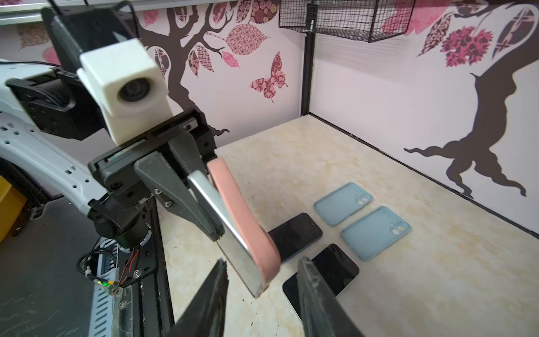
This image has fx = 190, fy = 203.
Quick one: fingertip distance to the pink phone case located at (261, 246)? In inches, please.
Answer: 0.5
